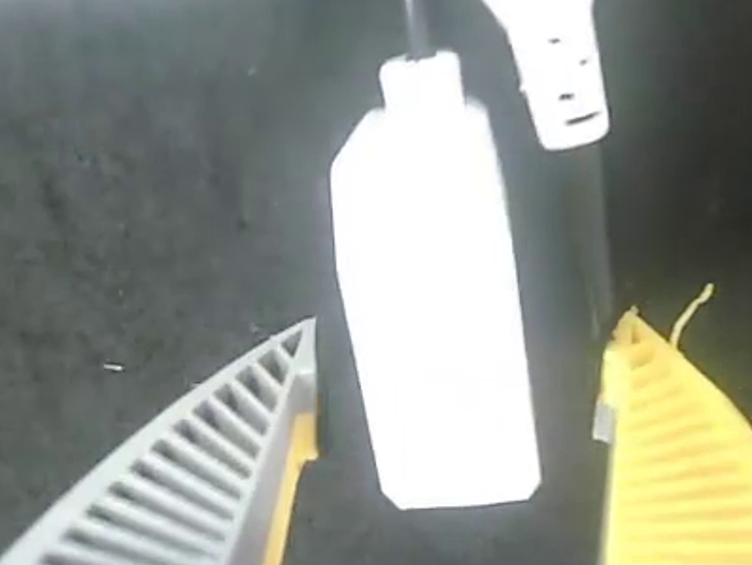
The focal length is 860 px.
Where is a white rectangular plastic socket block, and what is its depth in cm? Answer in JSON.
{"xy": [405, 157], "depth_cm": 10.7}
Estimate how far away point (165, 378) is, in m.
0.14
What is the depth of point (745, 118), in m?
0.12
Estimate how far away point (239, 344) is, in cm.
13.6
